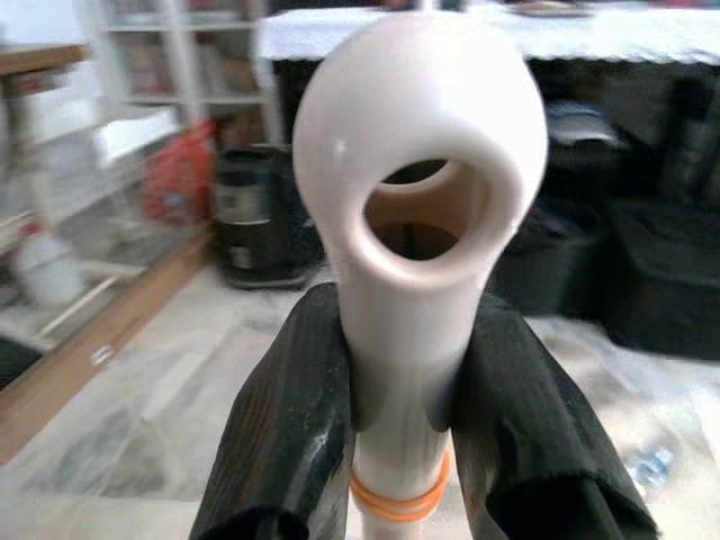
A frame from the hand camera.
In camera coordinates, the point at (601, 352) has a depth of 116.1 centimetres.
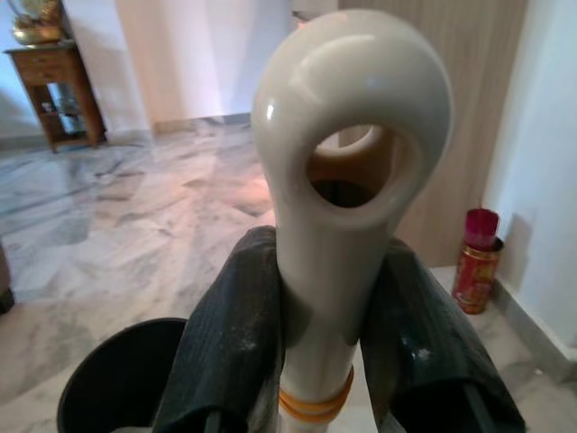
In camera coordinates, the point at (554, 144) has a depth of 82.5 centimetres.
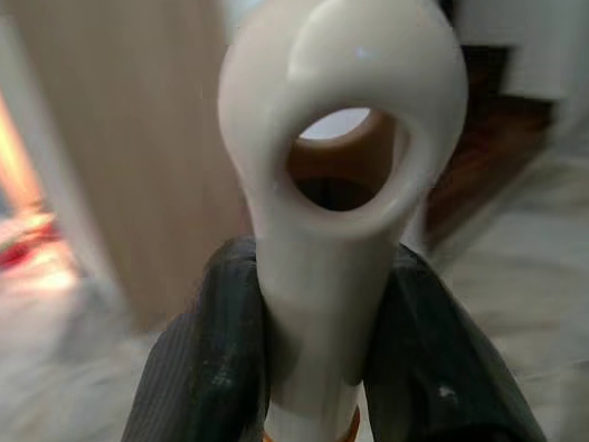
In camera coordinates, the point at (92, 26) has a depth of 84.2 centimetres.
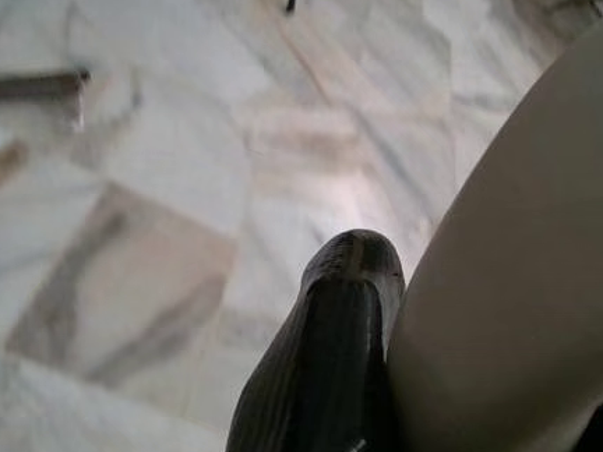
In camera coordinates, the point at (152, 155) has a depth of 100.9 centimetres.
